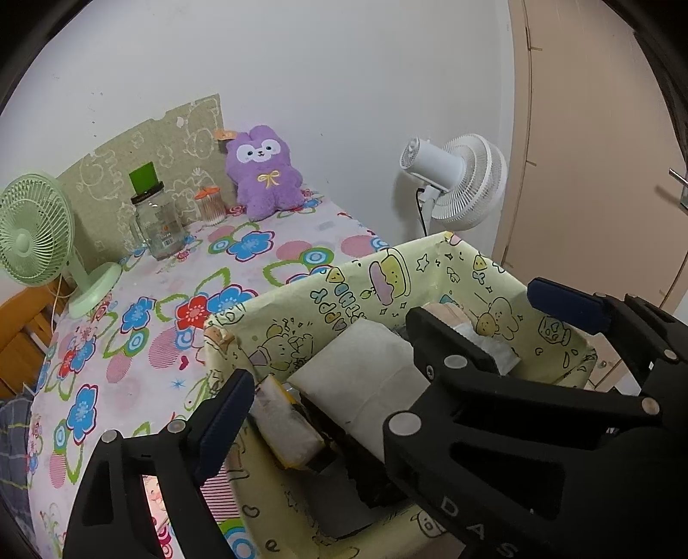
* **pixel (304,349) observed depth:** 7.5 inches
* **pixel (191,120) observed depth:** 15.8 inches
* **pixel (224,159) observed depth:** 19.6 inches
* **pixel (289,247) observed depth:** 15.4 inches
